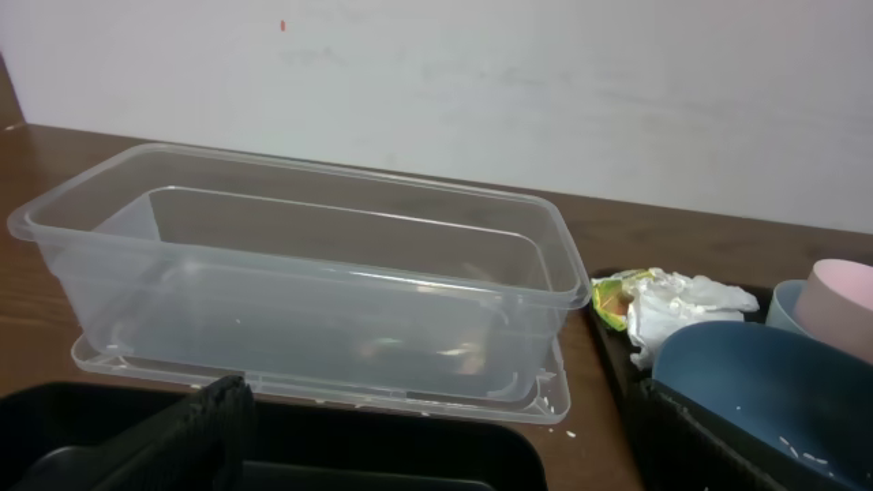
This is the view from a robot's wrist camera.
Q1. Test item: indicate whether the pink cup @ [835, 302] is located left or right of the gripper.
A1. right

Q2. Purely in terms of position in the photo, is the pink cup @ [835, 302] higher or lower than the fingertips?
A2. higher

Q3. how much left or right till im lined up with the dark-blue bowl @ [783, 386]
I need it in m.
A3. 0.253 m right

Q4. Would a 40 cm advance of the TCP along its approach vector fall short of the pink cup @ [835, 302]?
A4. no

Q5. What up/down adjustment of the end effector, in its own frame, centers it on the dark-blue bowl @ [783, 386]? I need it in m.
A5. 0.162 m down

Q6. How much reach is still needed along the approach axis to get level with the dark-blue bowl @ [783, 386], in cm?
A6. 17.4 cm

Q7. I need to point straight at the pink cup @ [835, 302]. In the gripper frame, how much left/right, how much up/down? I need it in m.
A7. 0.284 m right, 0.102 m down

